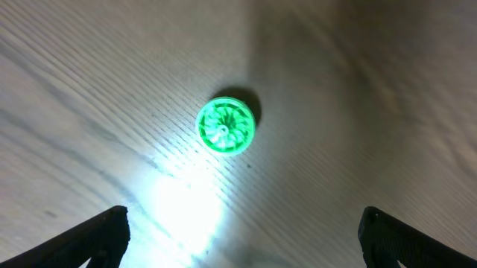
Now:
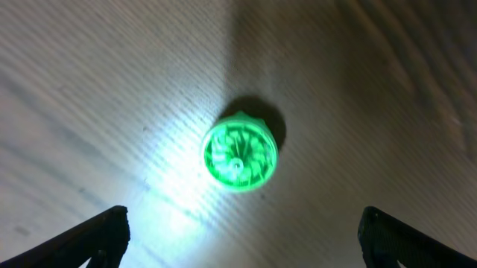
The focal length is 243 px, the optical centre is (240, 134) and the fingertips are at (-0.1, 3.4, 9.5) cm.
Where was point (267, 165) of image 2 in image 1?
[248, 131]
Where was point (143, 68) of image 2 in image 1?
[151, 68]
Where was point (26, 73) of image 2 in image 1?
[63, 78]
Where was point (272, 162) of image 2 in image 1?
[251, 129]
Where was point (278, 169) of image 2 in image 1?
[257, 138]
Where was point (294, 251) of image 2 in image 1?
[280, 215]
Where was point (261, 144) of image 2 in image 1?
[241, 116]
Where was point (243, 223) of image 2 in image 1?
[234, 191]
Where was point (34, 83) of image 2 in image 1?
[68, 85]
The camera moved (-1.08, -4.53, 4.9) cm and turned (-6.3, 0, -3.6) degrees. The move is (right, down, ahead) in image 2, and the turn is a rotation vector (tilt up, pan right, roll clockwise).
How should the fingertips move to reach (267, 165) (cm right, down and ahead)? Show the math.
Same point in image 1: (248, 131)
Lens distortion: small
With the camera's turn undone = (248, 131) rotated by (6.3, 0, 3.6) degrees = (249, 105)
Shift in y = 105 - 165 = -60 px
Pixels from centre = 105 - 134 = -29 px
Depth = (focal length × move down - pixels from centre × move ahead) / shift = (243 × (-4.53) - (-29) × 4.9) / (-60) = (-1100.79 - (-142.1)) / (-60) = -958.69 / (-60) = 16.0 cm
Right of the camera = (x - centre x) × depth / focal length = (267 - 240) × 16.0 / 243 = 1.8 cm
Down from the camera = (y - centre y) × depth / focal length = (165 - 134) × 16.0 / 243 = 2.0 cm
From the fingertips = (right, down, depth) - fingertips = (1.8, 2.0, 16.0) - (-0.1, 3.4, 9.5) = (1.9, -1.4, 6.5) cm
Between the fingers? no
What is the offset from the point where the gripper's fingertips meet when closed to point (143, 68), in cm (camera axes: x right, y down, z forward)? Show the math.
Same point in image 1: (151, 68)
Lens distortion: small
With the camera's turn undone = (151, 68) rotated by (6.3, 0, 3.6) degrees = (153, 33)
Shift in y = 33 - 68 = -35 px
Pixels from centre = 33 - 134 = -101 px
Depth = (focal length × move down - pixels from centre × move ahead) / shift = (243 × (-4.53) - (-101) × 4.9) / (-35) = (-1100.79 - (-494.9)) / (-35) = -605.89 / (-35) = 17.3 cm
Right of the camera = (x - centre x) × depth / focal length = (143 - 240) × 17.3 / 243 = -6.9 cm
Down from the camera = (y - centre y) × depth / focal length = (68 - 134) × 17.3 / 243 = -4.7 cm
From the fingertips = (right, down, depth) - fingertips = (-6.9, -4.7, 17.3) - (-0.1, 3.4, 9.5) = (-6.8, -8.1, 7.8) cm
Between the fingers? no
